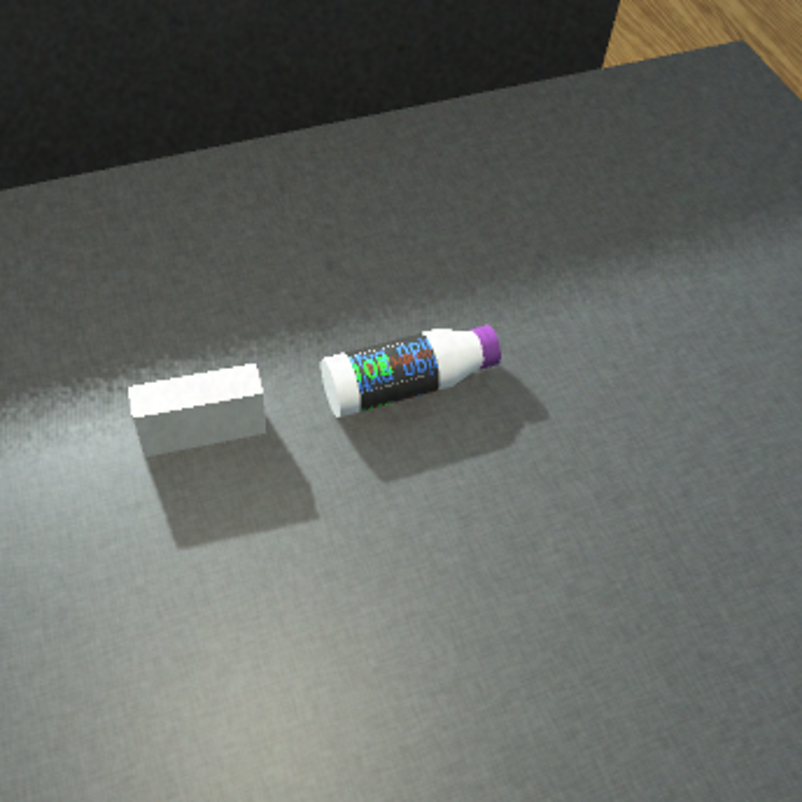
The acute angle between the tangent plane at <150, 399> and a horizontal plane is 1 degree.
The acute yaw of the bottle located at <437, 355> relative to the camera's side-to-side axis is 21 degrees.
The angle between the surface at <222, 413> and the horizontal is 89 degrees.
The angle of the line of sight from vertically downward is 35 degrees.
